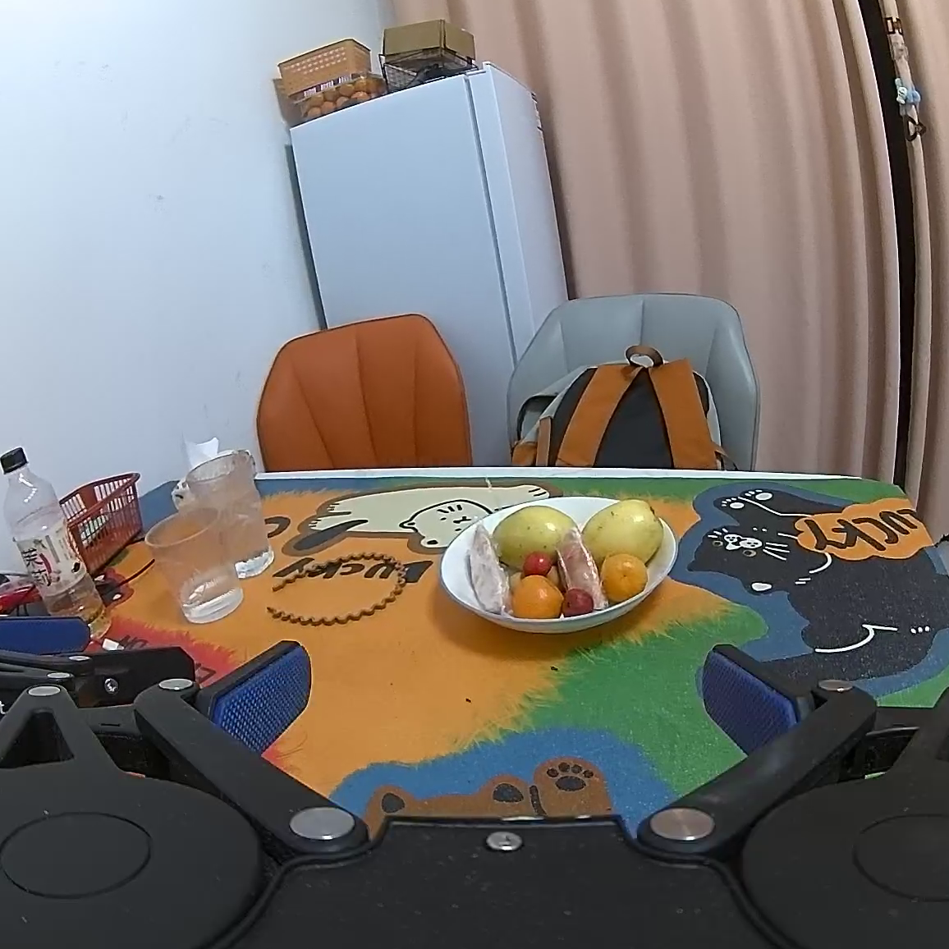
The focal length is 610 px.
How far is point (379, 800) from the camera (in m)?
0.354
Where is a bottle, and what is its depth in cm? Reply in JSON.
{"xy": [32, 508], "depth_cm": 49.4}
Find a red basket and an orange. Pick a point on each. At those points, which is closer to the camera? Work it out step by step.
Red basket: at (100, 511), depth ≈ 71.9 cm
Orange: at (538, 597), depth ≈ 47.4 cm
Depths: 47.4 < 71.9
Closer to the camera: orange
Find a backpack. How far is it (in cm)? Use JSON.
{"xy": [639, 415], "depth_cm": 98.7}
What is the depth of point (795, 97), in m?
1.247
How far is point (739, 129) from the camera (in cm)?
134.8
